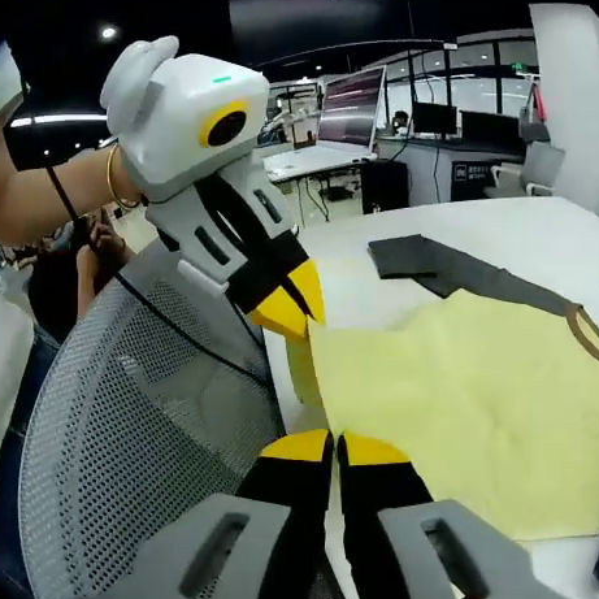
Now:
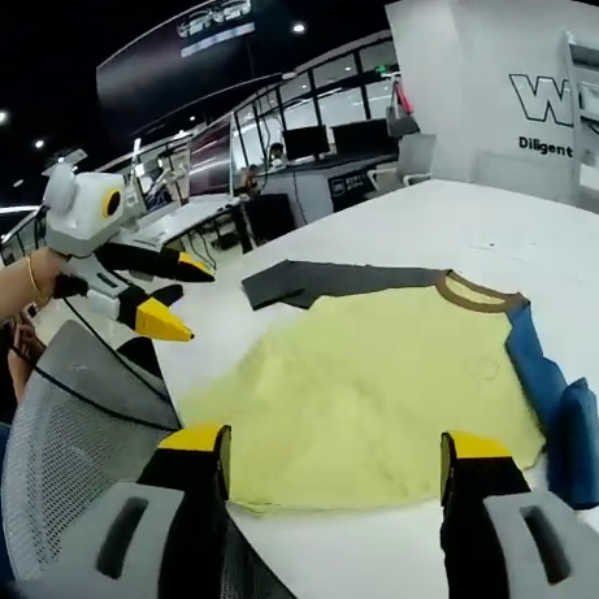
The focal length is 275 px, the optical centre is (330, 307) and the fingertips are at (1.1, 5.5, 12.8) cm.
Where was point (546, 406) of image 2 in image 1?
out of view
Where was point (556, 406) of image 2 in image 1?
out of view
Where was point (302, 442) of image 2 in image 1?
[417, 447]
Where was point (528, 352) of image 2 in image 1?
out of view
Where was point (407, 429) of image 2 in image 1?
[516, 462]
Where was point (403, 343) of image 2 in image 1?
[532, 370]
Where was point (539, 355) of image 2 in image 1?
out of view
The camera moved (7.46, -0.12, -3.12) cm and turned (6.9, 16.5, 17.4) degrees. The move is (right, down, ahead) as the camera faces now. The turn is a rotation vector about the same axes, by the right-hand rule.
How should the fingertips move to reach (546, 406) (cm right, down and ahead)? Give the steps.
Match in image 1: out of view, so can't triangulate
Estimated depth ≈ 18.2 cm
Right of the camera ≈ 19.8 cm
Down from the camera ≈ 9.1 cm
Offset = (right, down, depth) − fingertips = (19.8, 9.1, 18.2) − (1.1, 5.5, 12.8) = (18.7, 3.6, 5.4) cm
Would closing now pinch that exact spot? no
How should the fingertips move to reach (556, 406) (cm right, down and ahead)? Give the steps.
Match in image 1: out of view, so can't triangulate
Estimated depth ≈ 17.5 cm
Right of the camera ≈ 20.7 cm
Down from the camera ≈ 9.1 cm
Offset = (right, down, depth) − fingertips = (20.7, 9.1, 17.5) − (1.1, 5.5, 12.8) = (19.6, 3.6, 4.7) cm
Would closing now pinch that exact spot? no
